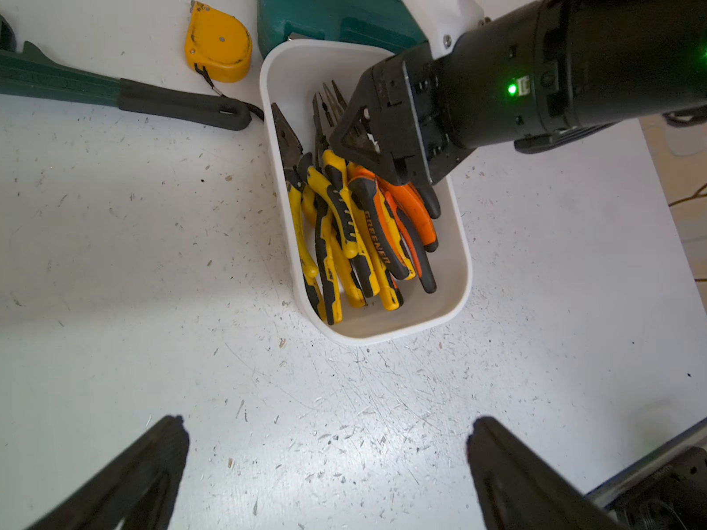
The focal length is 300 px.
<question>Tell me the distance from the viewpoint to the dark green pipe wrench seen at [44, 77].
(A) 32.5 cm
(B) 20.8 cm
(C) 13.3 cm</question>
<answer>(B) 20.8 cm</answer>
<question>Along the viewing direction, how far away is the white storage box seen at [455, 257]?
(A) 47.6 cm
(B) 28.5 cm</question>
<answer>(B) 28.5 cm</answer>
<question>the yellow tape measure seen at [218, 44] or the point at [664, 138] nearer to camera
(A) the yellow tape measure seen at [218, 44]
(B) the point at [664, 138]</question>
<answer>(A) the yellow tape measure seen at [218, 44]</answer>
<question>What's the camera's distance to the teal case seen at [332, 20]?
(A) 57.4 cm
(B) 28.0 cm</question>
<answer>(B) 28.0 cm</answer>
